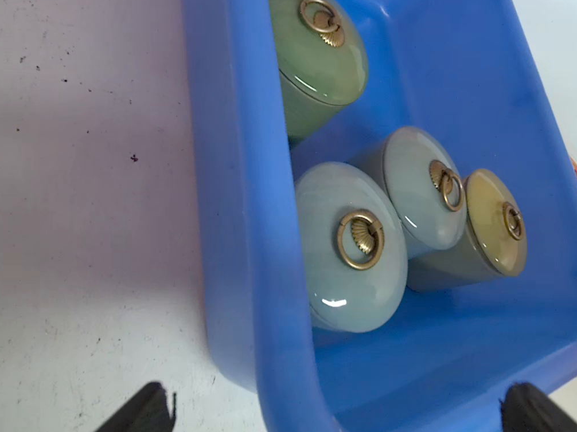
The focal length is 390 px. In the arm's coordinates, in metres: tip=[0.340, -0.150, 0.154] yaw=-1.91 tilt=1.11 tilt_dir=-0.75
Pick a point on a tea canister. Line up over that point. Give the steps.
Tea canister: at (351, 230)
Where the gripper would land: (298, 405)
Error right in the picture ≈ 0.042 m
Error up in the picture ≈ 0.068 m
Picture right, in the arm's axes = (cos(yaw), sin(yaw)) = (cos(-1.91), sin(-1.91)) = (-0.333, -0.943)
Picture up, in the arm's axes = (-sin(yaw), cos(yaw)) = (0.943, -0.333)
Move = error right · picture right + error up · picture up = 0.042 · (-0.333, -0.943) + 0.068 · (0.943, -0.333) = (0.050, -0.062) m
New position = tip + move = (0.340, -0.150) + (0.050, -0.062) = (0.390, -0.212) m
Distance to move = √(0.050² + (-0.062)²) = 0.080 m
Lined up before moving (within 0.02 m)? 0.080 ≥ 0.02, so no
